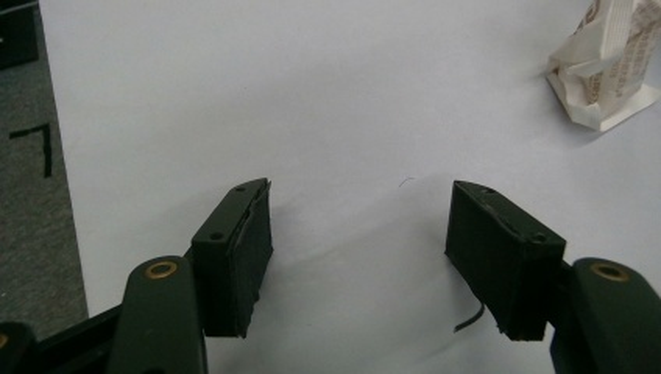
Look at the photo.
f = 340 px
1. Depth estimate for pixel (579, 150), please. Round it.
The depth is 12 cm.
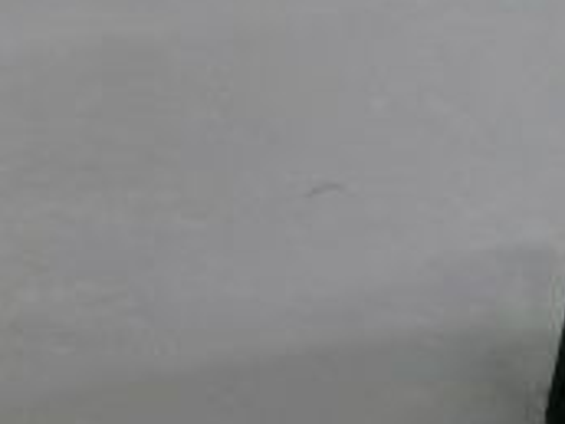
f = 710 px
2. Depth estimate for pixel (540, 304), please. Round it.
The depth is 12 cm.
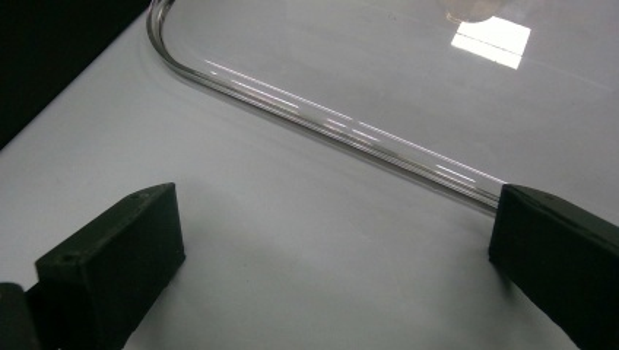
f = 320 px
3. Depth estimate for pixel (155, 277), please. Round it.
The depth is 9 cm.
